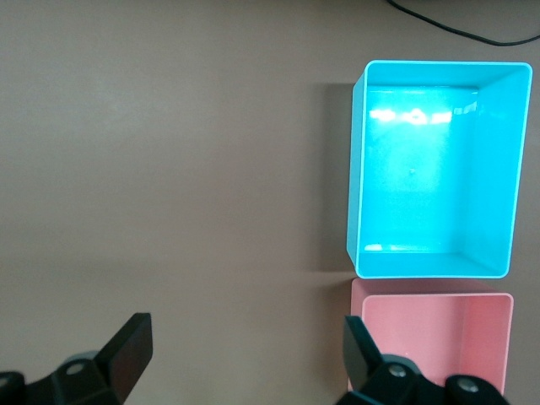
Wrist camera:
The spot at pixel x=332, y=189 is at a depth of 57.8 centimetres.
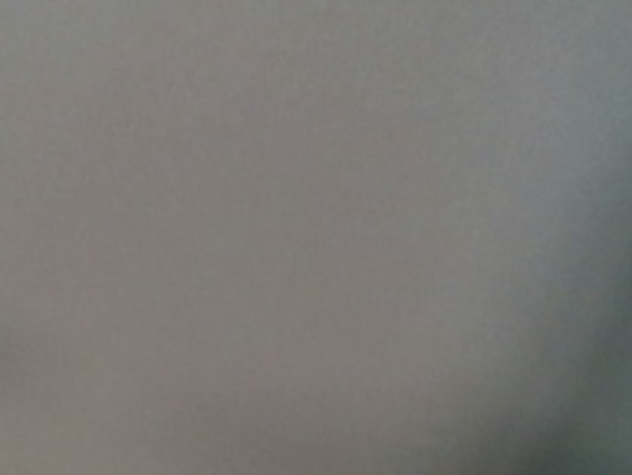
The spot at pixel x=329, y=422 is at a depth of 32.2 centimetres.
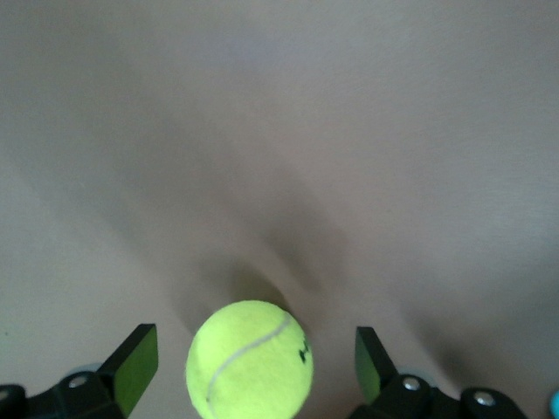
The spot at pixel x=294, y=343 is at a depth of 16.6 centimetres.
